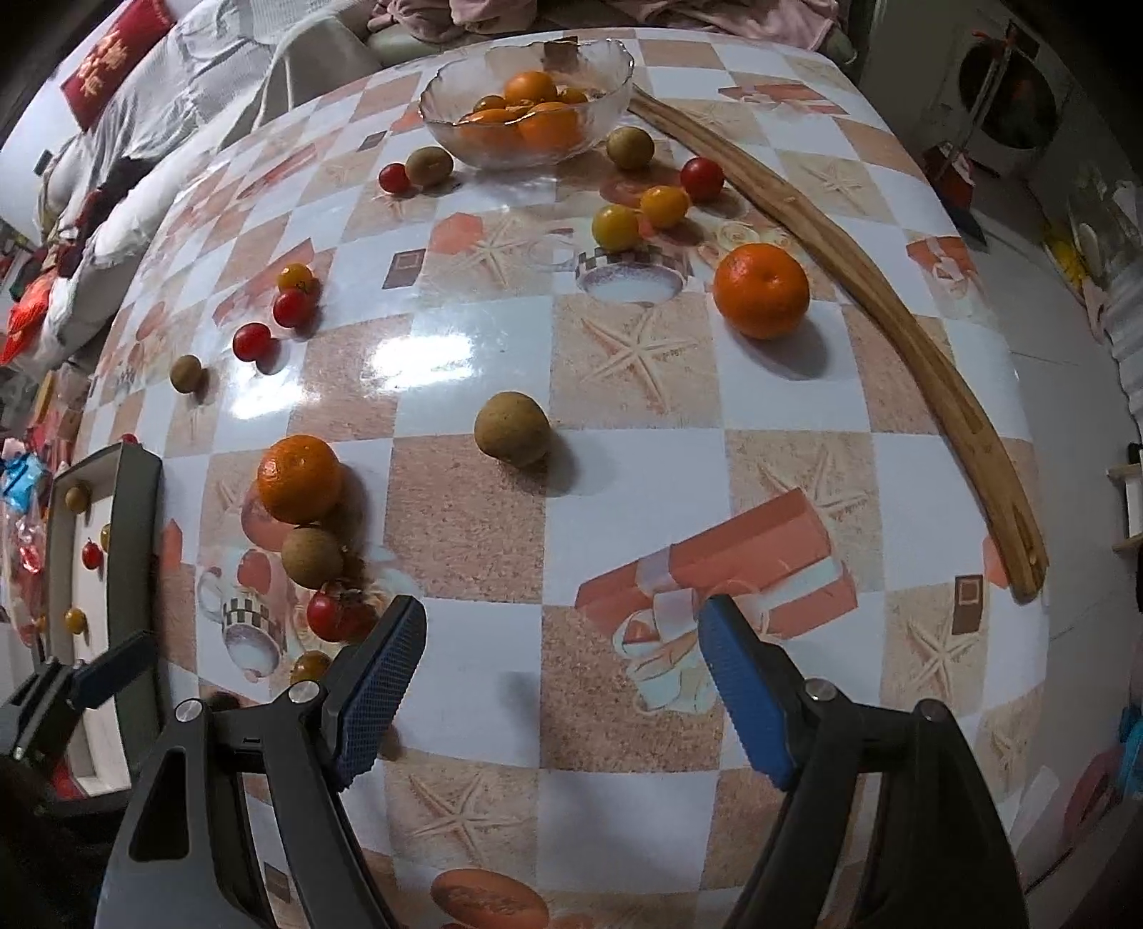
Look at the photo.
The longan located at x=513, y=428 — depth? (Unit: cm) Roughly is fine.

14 cm.

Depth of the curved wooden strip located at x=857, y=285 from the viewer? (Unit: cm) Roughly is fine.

15 cm.

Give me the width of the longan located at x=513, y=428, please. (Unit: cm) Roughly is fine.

3 cm.

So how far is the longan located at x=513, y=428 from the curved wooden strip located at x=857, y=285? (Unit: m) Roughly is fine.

0.16 m.

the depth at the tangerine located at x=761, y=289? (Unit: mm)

134 mm.

